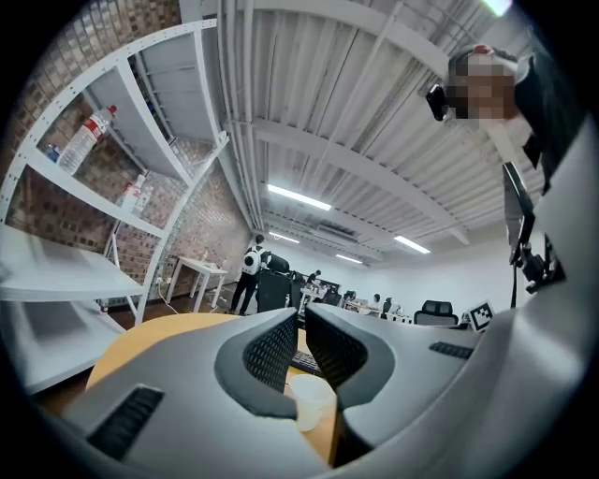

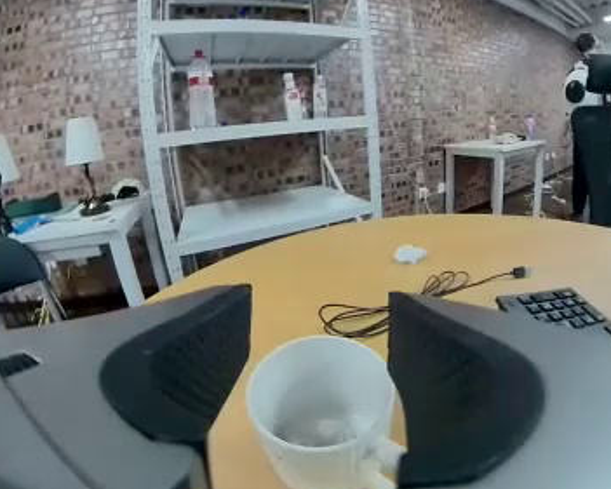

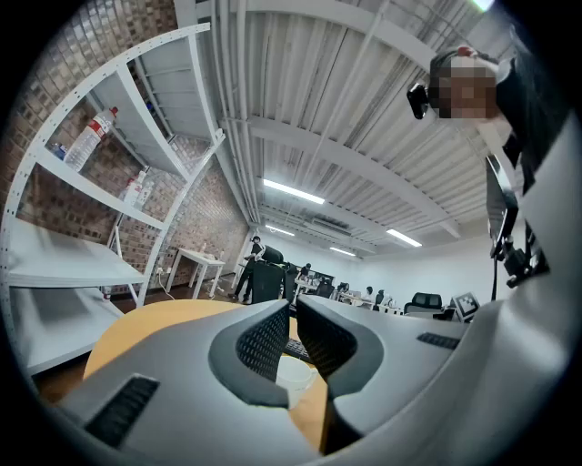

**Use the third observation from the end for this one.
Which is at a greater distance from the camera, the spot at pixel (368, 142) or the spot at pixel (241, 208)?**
spot at pixel (241, 208)

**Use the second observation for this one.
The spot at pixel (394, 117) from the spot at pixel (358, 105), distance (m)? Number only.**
0.32

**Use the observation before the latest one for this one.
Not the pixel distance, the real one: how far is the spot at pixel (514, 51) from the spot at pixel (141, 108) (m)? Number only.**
3.40

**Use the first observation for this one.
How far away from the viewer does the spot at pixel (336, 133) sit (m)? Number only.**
1.58

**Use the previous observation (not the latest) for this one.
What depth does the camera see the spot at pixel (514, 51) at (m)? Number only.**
1.82

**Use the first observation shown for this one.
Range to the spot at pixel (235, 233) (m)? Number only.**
3.66

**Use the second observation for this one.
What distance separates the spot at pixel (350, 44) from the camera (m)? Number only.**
1.41

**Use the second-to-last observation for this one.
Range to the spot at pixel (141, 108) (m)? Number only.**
0.75

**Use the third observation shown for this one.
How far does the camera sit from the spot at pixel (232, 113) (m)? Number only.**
1.27

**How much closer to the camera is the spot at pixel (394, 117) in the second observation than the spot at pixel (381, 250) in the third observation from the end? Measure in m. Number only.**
2.67

